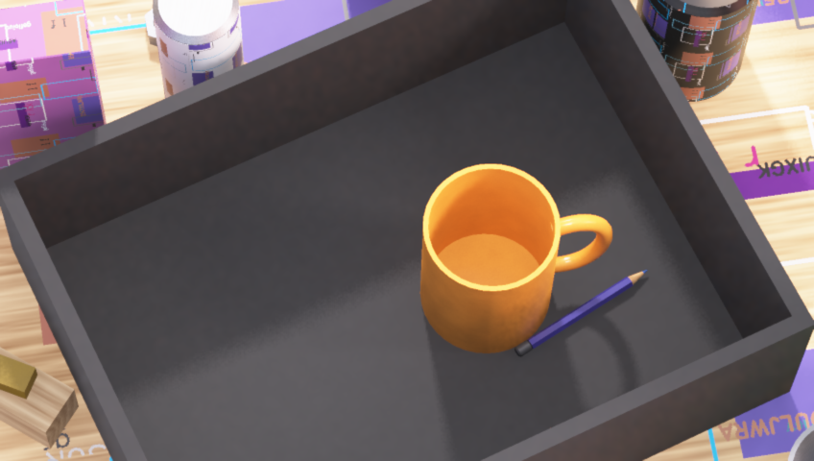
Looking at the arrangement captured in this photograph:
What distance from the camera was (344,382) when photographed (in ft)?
6.245

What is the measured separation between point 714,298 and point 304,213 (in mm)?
266

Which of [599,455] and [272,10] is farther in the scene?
[272,10]

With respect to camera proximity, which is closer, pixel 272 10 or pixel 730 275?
pixel 730 275

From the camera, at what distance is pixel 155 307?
6.302 ft

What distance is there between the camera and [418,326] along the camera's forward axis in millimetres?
1919

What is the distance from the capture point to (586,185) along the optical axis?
1.957 meters

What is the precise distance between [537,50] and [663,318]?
202 mm

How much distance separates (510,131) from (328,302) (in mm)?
166

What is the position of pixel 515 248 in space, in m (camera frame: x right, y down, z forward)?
(0.069, 0.011, 1.935)

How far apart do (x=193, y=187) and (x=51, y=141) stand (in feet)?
0.333

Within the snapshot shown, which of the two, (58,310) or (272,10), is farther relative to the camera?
(272,10)

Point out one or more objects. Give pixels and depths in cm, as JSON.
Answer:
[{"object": "mug", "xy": [495, 249], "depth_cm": 193.5}]

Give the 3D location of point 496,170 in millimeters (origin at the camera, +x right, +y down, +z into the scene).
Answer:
(54, -36, 1845)

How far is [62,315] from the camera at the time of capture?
179.3cm

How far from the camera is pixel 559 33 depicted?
199.8 centimetres

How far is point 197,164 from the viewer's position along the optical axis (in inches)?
75.97

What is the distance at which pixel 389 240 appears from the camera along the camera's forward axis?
1941mm
